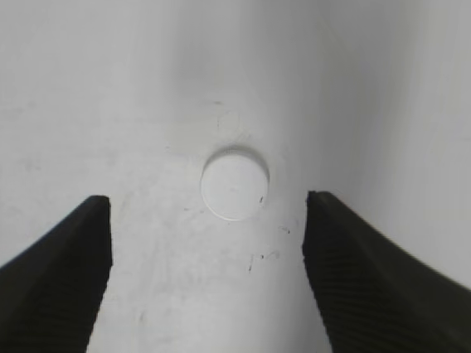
### The cap — how wide is it in reality? Measure in centimetres.
3.7 cm

### I'd like the distance from the camera to the cap. Measure in centimetres.
22.4 cm

